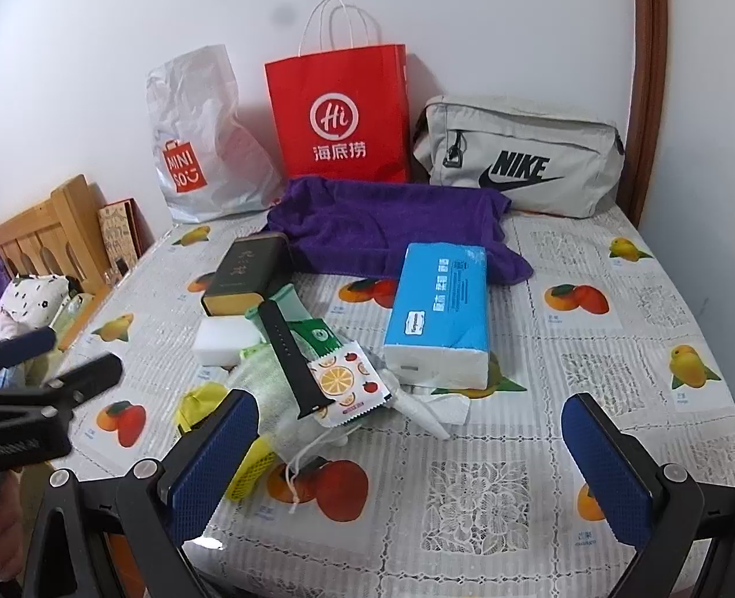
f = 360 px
| pixel (482, 38) distance from viewpoint | 516 millimeters |
| distance from camera to pixel (651, 43) | 392 millimeters |
| closer: pixel (261, 410) or pixel (377, 578) | pixel (377, 578) |
| true distance pixel (205, 435) to pixel (651, 43) | 852 millimeters |
| pixel (205, 435) depth from viewpoint | 82 millimeters |
